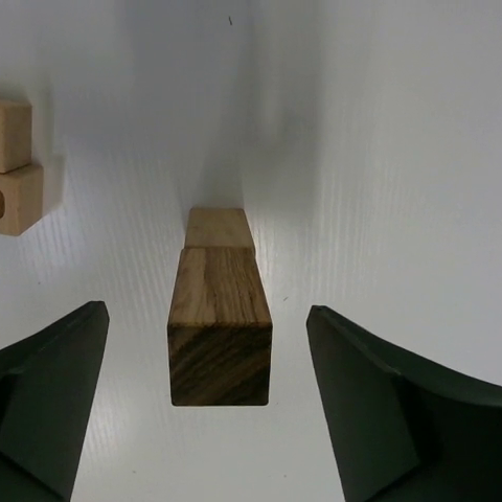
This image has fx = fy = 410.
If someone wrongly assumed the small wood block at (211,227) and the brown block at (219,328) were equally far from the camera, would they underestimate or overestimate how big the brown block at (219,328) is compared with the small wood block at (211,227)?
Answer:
overestimate
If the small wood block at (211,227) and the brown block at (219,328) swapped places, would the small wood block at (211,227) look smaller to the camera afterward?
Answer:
no
